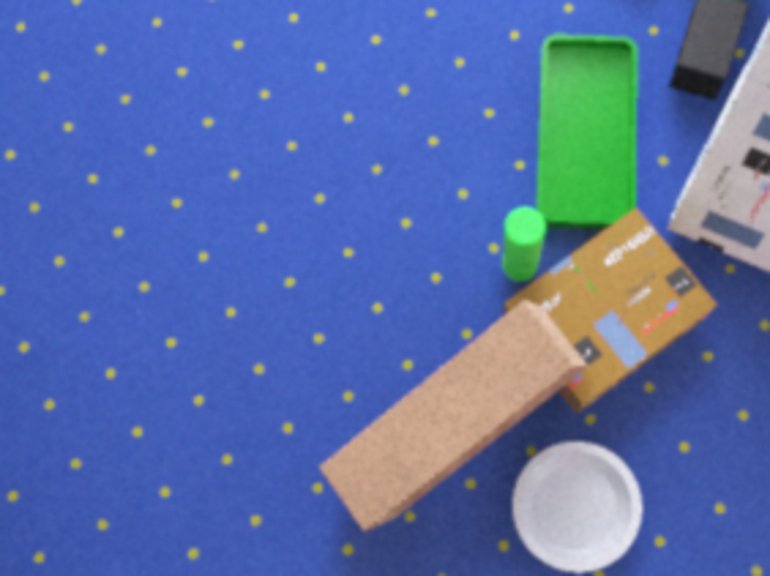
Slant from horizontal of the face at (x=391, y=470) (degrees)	17 degrees
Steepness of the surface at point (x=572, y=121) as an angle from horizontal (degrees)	0 degrees
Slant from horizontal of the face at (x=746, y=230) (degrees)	69 degrees
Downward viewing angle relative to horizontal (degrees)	73 degrees
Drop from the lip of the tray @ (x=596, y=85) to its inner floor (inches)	0.3 inches
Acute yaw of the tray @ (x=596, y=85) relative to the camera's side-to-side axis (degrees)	86 degrees
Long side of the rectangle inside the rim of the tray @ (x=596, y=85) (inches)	4.5 inches
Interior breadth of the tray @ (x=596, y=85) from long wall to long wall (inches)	2.0 inches
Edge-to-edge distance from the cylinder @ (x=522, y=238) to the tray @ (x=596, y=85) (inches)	0.7 inches
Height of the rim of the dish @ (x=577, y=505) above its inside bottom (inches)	0.5 inches
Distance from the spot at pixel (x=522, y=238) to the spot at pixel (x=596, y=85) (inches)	5.7 inches
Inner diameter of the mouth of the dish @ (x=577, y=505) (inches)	2.4 inches
